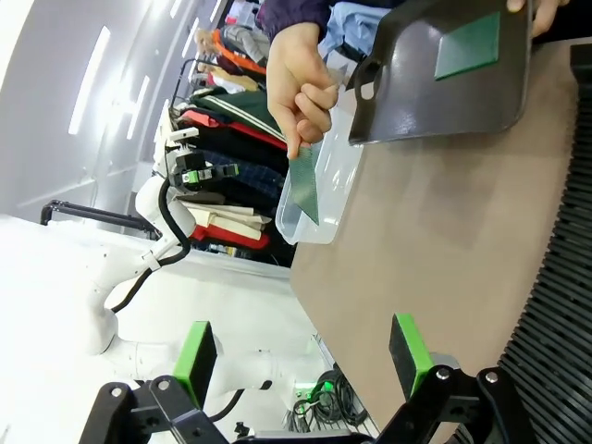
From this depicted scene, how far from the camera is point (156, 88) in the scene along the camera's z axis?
5.348 m

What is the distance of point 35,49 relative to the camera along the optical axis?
4.850 ft

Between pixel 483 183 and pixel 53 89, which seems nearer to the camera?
pixel 483 183

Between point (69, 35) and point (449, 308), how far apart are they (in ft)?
9.702

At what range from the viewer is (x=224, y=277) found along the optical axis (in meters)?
2.053

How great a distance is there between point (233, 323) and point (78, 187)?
253.0cm

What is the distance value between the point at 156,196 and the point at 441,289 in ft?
2.148

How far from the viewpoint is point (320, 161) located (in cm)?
67.7

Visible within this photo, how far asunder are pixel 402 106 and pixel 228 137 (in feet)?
4.688

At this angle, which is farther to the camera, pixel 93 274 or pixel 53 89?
pixel 53 89

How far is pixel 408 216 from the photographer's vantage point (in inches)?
20.57

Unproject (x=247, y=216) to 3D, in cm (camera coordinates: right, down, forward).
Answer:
(-29.9, -7.2, 200.4)

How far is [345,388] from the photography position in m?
0.791

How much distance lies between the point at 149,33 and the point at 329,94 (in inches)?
191.32

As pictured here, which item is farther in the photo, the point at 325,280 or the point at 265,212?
the point at 265,212

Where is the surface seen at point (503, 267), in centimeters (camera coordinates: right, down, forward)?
(23.2, 4.4, 32.3)

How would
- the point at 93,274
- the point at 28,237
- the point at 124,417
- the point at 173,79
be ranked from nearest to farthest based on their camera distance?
1. the point at 124,417
2. the point at 93,274
3. the point at 28,237
4. the point at 173,79

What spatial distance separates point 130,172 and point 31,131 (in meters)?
3.661

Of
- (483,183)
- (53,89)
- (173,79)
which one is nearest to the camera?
(483,183)

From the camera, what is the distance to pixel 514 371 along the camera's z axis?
0.834ft

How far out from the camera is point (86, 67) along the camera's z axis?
2.399 meters

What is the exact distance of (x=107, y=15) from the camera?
2.350 metres

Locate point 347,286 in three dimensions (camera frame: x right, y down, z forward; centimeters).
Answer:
(10.2, 11.6, 65.9)
